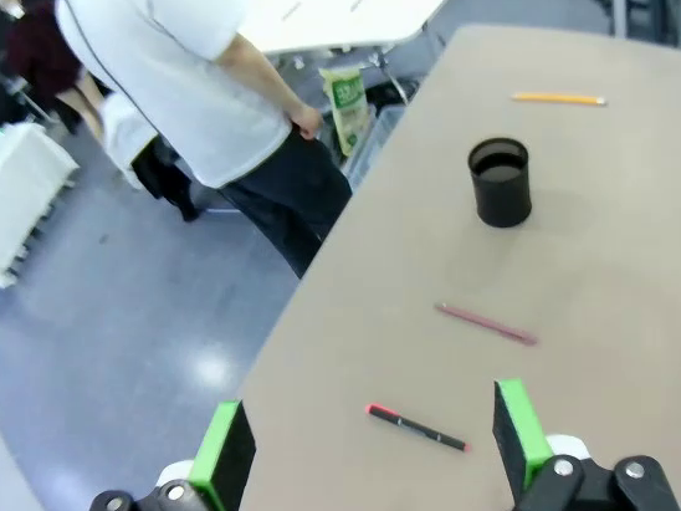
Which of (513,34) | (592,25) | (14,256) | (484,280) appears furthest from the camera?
(14,256)

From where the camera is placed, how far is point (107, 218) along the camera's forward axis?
2.931 m

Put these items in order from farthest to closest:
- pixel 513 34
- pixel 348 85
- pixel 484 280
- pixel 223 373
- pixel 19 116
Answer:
pixel 19 116, pixel 348 85, pixel 223 373, pixel 513 34, pixel 484 280

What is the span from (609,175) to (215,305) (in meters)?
1.805

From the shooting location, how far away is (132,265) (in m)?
2.496

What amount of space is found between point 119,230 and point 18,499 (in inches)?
72.81

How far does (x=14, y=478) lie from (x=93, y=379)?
3.085 feet

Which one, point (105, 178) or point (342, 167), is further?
point (105, 178)

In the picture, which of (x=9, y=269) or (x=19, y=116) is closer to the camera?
(x=9, y=269)

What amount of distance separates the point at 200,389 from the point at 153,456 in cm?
38.3

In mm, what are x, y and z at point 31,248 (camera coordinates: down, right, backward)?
(-96, -2687, -3285)

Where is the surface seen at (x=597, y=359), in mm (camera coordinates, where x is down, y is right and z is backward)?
(122, 304, -466)

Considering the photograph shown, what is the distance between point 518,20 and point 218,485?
3.116 metres

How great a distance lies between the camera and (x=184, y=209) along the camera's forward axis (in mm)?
2438

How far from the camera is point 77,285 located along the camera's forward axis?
2.651 m

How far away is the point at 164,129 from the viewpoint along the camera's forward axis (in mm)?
1044

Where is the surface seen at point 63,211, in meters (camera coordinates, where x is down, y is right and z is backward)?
(-0.392, -2.359, -3.343)

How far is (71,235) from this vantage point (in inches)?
120.24

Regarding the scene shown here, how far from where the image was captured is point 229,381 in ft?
5.899

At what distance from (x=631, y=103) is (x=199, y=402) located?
6.005ft

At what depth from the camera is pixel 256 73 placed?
3.133ft

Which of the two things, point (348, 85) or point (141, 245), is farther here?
point (141, 245)

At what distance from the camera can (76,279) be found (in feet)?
8.825
